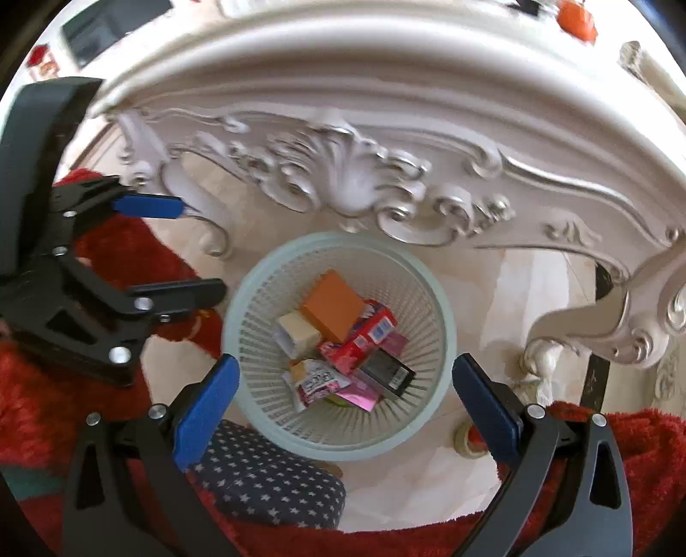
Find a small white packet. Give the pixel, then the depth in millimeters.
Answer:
[319, 381], 312 millimeters

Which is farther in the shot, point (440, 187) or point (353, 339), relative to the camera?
point (353, 339)

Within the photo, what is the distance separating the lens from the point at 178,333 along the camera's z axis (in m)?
0.36

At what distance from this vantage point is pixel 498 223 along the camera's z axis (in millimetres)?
175

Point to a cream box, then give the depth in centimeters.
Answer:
(298, 333), 33.4 centimeters

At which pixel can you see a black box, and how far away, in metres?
[387,370], 0.311 metres

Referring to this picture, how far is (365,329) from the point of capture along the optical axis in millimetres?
337

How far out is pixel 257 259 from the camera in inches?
22.54

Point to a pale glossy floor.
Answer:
(493, 300)

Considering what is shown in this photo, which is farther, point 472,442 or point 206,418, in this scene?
point 472,442

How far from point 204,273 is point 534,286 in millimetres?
779

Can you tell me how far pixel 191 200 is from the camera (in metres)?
0.40

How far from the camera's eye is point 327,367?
1.068 ft

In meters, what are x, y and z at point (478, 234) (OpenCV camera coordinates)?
(0.108, -0.039, 0.194)

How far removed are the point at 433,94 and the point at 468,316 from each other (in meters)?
0.46

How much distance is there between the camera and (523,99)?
0.08 m

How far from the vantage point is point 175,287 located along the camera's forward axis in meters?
0.10

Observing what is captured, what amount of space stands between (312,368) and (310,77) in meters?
0.30

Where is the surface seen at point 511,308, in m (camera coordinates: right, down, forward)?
(0.346, 0.055, 0.473)

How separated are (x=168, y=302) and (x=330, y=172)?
5.71 inches

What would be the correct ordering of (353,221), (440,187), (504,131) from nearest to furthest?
1. (504,131)
2. (440,187)
3. (353,221)
